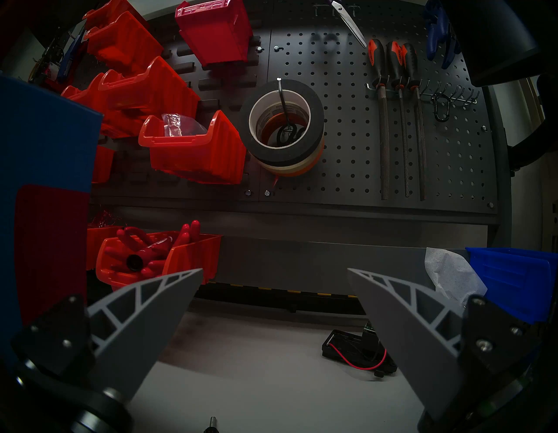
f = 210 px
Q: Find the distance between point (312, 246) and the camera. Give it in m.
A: It's roughly 0.341 metres from the lens.
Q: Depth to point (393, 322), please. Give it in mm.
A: About 72 millimetres from the camera.
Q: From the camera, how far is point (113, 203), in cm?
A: Roughly 44.0 centimetres.
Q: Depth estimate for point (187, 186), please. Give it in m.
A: It's about 0.411 metres away.
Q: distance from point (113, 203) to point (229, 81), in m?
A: About 0.368 metres.
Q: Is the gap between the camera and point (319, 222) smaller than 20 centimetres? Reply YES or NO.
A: NO
